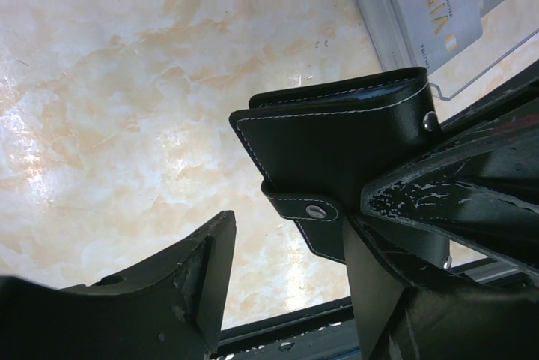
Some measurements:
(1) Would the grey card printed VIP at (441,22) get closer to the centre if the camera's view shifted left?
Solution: No.
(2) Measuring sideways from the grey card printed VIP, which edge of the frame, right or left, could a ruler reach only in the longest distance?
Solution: Left.
